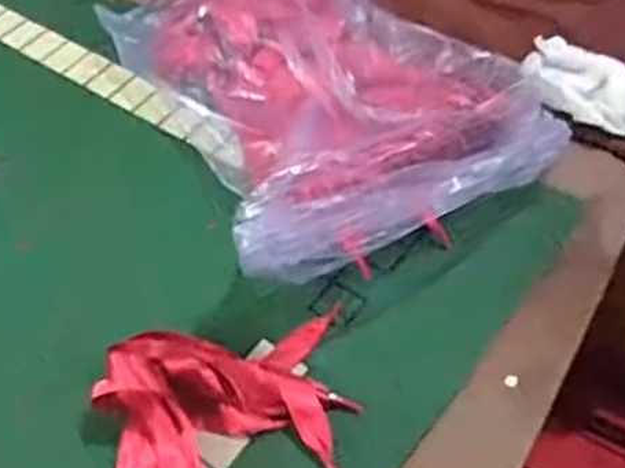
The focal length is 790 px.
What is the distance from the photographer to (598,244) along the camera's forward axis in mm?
591

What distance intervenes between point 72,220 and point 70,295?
0.205 ft

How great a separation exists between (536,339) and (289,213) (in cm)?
18.4

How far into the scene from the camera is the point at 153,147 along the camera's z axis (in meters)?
0.659

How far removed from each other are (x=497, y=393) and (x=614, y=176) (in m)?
0.210

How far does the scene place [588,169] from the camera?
0.628 m

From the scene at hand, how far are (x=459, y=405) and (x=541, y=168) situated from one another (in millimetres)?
202

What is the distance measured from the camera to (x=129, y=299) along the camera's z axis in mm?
606

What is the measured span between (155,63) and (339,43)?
175 mm

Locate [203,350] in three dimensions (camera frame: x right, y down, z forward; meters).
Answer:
(-0.074, 0.078, 0.524)

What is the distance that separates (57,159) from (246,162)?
0.165m

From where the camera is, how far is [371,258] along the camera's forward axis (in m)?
0.572

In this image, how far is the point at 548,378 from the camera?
0.534 meters

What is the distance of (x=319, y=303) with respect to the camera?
57.0 centimetres

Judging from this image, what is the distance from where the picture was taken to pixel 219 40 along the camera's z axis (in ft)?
2.260

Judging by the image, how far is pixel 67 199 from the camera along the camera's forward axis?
2.076 ft

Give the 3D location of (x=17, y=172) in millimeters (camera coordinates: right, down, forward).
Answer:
(-250, -52, 647)

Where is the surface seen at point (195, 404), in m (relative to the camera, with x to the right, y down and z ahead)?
(-0.077, 0.110, 0.507)
